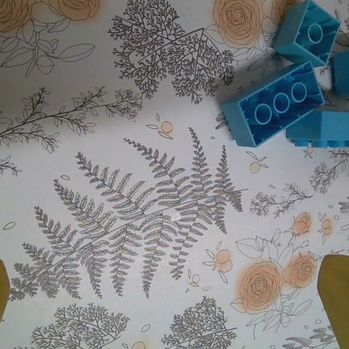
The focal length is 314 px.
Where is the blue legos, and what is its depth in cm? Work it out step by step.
Pixel: (273, 107)
Edges: (231, 129), (316, 81)
Span in pixels = sqrt((316 - 231)^2 + (129 - 81)^2) = 98 px
Actual span: about 6.7 cm
Distance = focal length * actual span / span in pixels = 314 * 6.7 / 98 = 21.5 cm
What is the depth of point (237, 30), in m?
0.209
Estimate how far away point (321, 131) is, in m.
0.201
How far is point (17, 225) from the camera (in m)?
0.170
